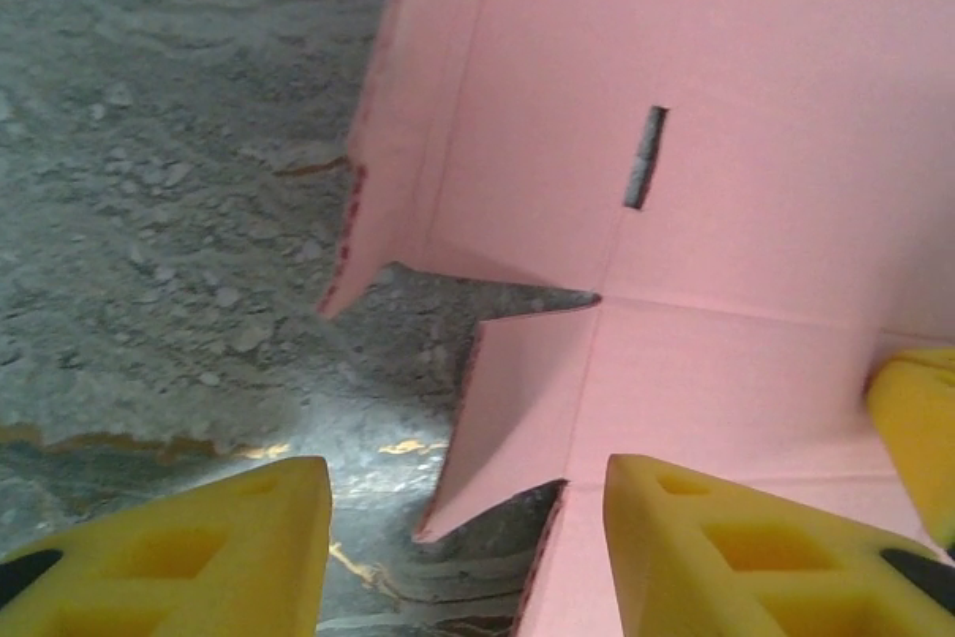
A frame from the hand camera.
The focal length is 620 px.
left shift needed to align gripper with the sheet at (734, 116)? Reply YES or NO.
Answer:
NO.
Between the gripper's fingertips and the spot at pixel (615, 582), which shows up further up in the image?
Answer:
The gripper's fingertips.
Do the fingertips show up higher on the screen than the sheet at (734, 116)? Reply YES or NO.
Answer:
NO.
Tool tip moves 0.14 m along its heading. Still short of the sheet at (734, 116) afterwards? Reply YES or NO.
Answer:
NO.
